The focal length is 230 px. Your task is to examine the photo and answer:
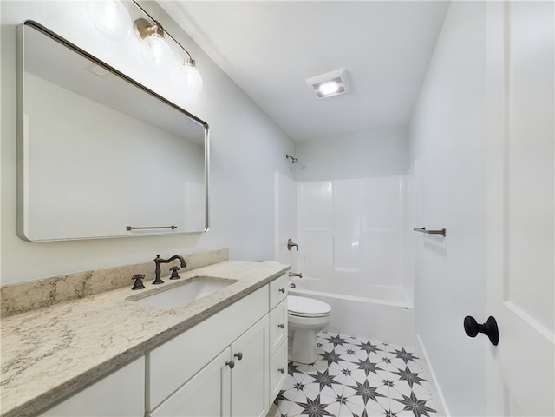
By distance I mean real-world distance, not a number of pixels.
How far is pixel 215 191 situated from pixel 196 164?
246mm

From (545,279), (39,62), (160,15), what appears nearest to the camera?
(545,279)

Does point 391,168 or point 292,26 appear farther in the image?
point 391,168

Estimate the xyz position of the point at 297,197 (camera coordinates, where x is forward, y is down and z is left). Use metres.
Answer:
(3.35, -0.16, -0.28)

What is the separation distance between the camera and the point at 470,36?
983 mm

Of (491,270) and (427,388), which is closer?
(491,270)

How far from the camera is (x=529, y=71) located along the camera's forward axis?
1.46ft

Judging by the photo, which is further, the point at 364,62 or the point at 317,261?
the point at 317,261

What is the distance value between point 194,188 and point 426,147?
1.76 m

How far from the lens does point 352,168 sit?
10.1 ft

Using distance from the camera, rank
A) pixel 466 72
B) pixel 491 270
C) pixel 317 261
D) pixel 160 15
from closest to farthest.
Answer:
1. pixel 491 270
2. pixel 466 72
3. pixel 160 15
4. pixel 317 261

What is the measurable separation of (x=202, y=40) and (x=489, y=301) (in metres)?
1.91

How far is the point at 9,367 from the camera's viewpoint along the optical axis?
0.48 m

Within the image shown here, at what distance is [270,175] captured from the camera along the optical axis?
8.37 ft

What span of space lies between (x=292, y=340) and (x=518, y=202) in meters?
2.11

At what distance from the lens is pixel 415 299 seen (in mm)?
2180

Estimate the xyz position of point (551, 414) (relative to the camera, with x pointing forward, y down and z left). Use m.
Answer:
(0.36, 0.32, -0.43)

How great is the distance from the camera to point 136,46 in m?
1.15

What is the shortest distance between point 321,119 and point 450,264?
6.44ft

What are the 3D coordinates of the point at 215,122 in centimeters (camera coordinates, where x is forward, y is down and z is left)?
(170, -63, 46)

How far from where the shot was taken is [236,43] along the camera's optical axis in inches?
60.0

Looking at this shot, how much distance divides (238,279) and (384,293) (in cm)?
228

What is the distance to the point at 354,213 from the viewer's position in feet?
10.0
